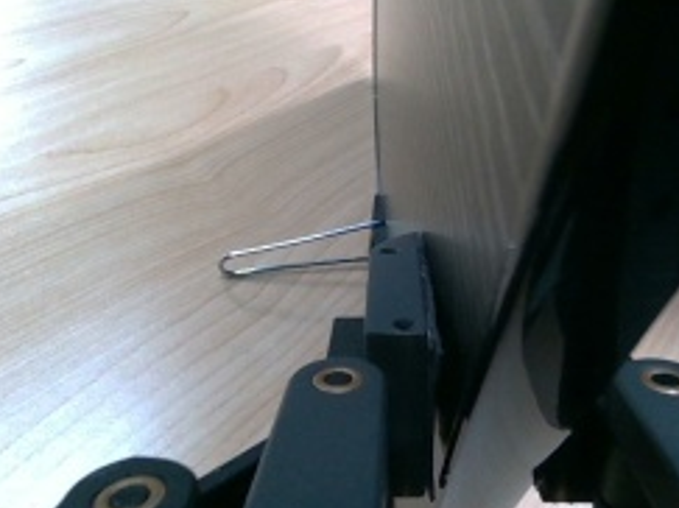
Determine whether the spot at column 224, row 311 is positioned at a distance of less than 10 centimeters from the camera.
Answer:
No.
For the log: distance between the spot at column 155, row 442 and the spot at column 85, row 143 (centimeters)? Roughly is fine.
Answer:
15
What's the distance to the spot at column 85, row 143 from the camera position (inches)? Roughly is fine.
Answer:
11
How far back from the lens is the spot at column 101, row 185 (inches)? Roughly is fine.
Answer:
11
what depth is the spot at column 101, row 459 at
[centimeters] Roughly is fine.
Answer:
21
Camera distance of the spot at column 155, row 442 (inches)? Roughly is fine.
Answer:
9
